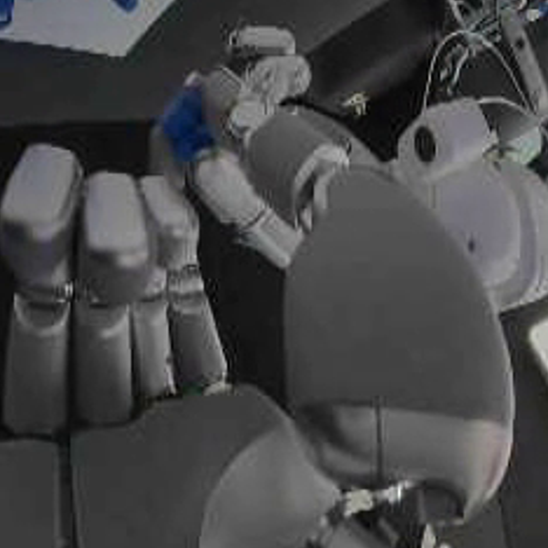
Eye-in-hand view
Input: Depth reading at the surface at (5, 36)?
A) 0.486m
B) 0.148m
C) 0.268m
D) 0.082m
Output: B)
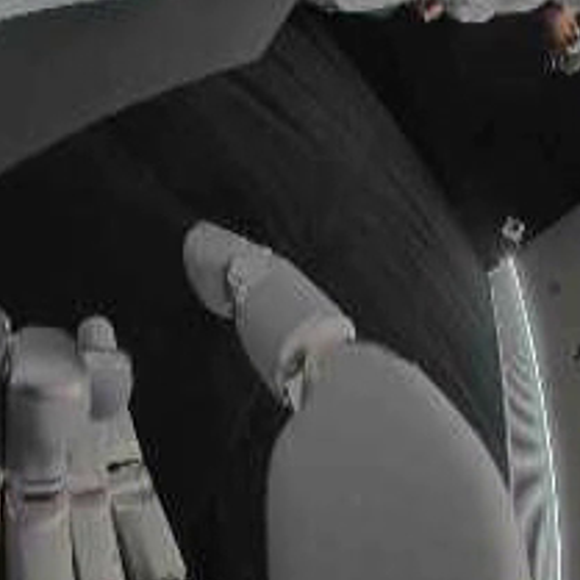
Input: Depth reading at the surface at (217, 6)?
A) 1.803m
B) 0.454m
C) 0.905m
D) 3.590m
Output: B)
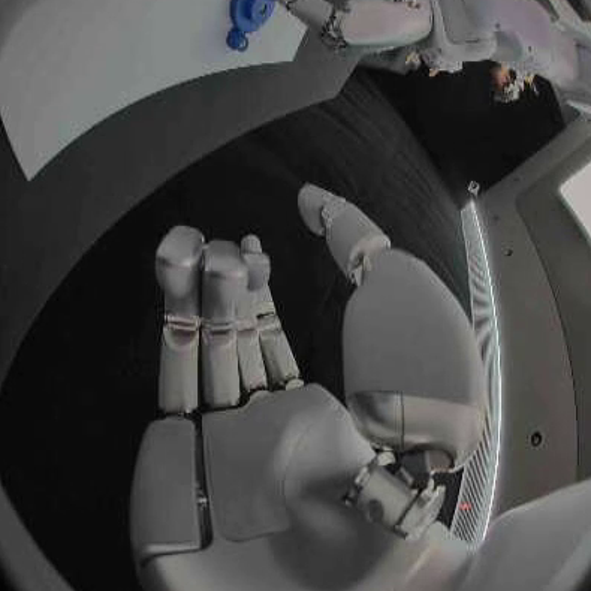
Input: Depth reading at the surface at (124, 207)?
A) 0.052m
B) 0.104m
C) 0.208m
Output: C)
